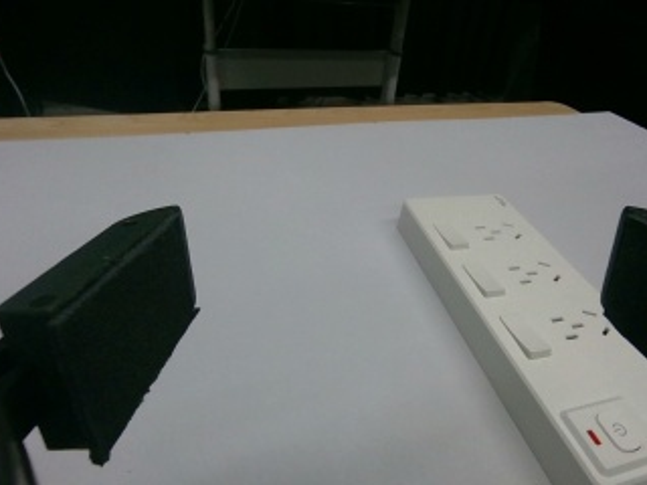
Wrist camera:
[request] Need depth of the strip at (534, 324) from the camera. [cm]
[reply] 22.6 cm or so.
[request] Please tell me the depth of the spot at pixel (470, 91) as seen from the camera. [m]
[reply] The spot at pixel (470, 91) sits about 2.563 m away.
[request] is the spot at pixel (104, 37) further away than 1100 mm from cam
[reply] yes
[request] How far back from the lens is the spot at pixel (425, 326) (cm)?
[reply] The depth is 25.3 cm.
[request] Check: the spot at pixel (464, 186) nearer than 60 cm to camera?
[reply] yes
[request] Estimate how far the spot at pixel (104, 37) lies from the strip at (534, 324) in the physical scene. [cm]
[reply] Approximately 203.7 cm.
